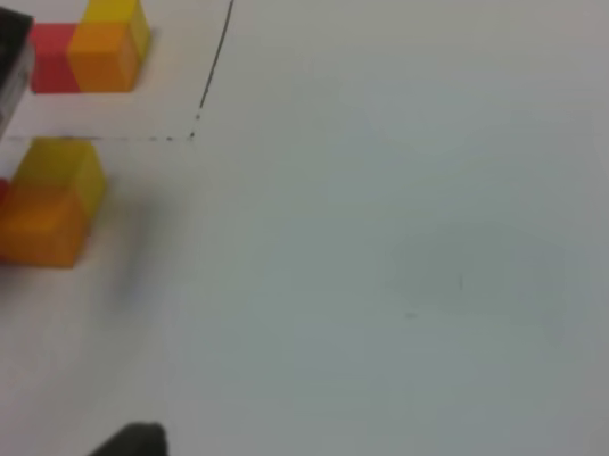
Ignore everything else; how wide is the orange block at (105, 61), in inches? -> 2.1in
